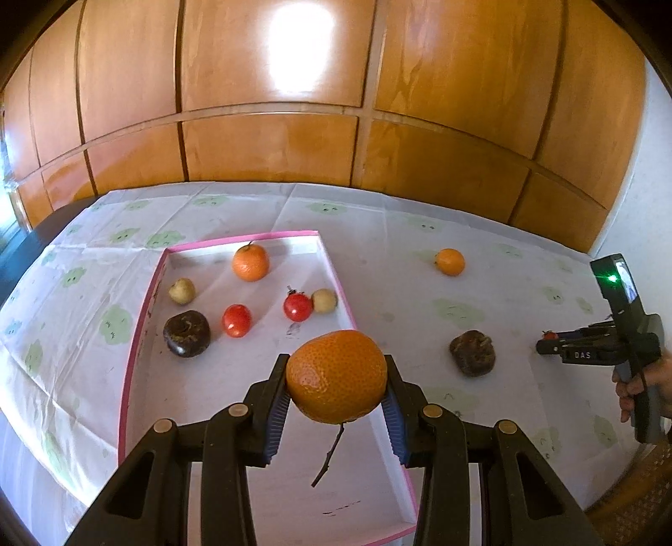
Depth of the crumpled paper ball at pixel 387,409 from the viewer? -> This photo doesn't show any crumpled paper ball.
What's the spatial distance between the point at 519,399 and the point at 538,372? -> About 6 centimeters.
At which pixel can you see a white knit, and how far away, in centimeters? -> I can't find the white knit in this picture.
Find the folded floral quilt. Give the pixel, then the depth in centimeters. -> This photo doesn't show any folded floral quilt.
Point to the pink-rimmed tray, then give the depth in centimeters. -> 139,336, 17 centimeters
